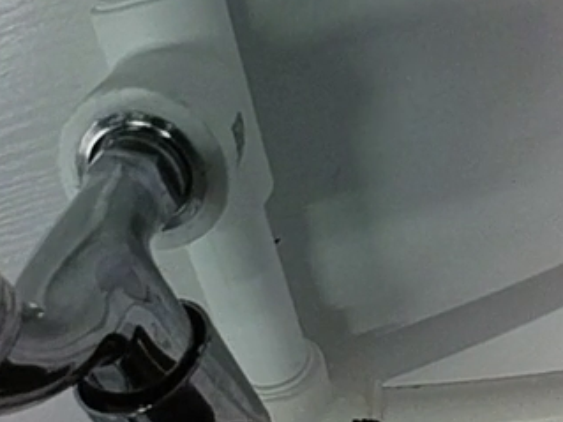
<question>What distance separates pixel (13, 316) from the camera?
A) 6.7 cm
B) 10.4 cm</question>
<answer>A</answer>
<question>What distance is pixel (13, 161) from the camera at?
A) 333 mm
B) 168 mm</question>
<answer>B</answer>
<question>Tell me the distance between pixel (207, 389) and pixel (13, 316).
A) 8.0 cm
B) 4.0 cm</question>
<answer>B</answer>
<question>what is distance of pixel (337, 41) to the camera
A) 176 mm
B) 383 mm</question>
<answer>A</answer>
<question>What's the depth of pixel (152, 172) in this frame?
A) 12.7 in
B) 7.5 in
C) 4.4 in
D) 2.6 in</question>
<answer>C</answer>
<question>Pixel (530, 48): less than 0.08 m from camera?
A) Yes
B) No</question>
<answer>B</answer>
